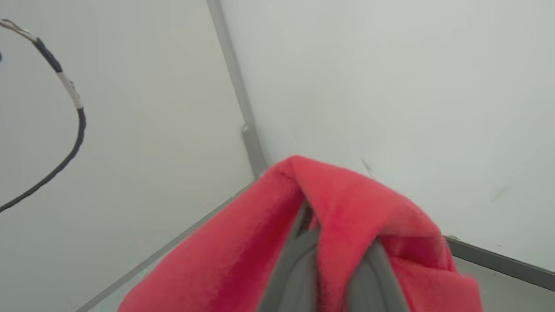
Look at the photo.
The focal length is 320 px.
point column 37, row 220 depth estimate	570 mm.
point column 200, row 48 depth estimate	708 mm.
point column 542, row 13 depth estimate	357 mm.
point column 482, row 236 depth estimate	538 mm.
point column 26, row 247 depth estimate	566 mm.
